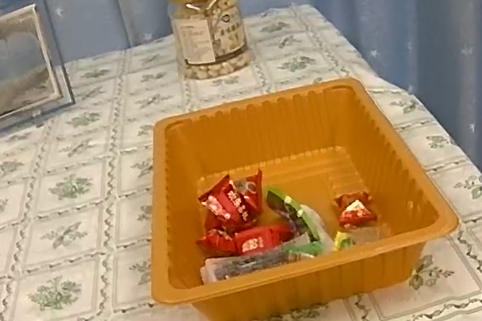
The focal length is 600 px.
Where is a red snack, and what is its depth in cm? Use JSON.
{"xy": [265, 236], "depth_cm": 48.0}
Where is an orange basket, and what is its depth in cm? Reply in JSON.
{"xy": [323, 143], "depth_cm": 61.3}
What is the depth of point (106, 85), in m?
0.847
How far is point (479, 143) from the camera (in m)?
1.297
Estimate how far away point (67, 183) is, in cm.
63.8
